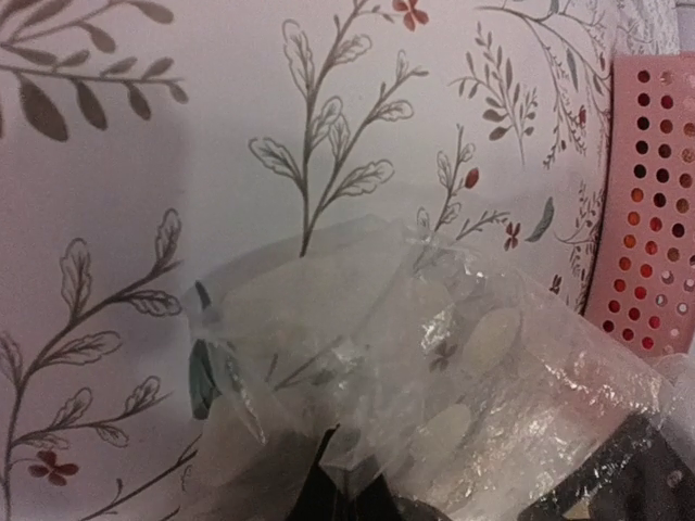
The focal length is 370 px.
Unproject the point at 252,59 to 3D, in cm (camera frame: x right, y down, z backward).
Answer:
(-1.8, -4.0, -6.6)

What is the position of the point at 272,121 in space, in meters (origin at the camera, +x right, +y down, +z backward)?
(-0.015, -0.028, -0.072)

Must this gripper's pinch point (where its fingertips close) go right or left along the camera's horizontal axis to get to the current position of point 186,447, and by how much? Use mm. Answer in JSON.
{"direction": "left", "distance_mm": 40}

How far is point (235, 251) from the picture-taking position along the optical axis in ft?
0.25

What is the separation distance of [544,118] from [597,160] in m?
0.08

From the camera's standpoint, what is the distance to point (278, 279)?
0.281 feet

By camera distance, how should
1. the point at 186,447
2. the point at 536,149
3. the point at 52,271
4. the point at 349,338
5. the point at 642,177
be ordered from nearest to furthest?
the point at 52,271 → the point at 186,447 → the point at 349,338 → the point at 536,149 → the point at 642,177

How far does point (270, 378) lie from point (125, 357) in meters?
0.04

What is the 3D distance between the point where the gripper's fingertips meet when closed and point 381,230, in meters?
0.06

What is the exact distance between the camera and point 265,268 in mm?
81

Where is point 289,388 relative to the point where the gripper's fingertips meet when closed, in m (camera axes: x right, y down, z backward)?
(-0.016, -0.014, -0.006)

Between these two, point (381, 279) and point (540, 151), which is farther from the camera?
point (540, 151)

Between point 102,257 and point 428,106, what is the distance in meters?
0.09

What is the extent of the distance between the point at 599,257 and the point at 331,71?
220 mm

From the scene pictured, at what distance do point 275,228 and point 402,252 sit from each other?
0.151 ft

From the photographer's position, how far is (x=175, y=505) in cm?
8.1

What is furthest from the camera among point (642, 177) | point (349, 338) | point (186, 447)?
point (642, 177)

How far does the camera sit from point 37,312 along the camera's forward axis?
0.177 feet

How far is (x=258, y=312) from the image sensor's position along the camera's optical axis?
0.281 feet

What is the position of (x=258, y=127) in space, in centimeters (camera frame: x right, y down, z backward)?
(-1.7, -2.6, -7.1)

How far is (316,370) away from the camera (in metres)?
0.11

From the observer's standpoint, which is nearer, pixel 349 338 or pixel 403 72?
pixel 403 72

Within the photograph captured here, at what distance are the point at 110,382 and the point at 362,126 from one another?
8.2 centimetres

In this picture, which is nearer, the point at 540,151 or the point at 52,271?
the point at 52,271

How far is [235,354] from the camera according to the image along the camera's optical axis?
0.08 m

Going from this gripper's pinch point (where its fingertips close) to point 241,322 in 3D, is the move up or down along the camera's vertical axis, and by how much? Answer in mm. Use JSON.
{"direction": "up", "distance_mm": 36}

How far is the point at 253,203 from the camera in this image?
0.247ft
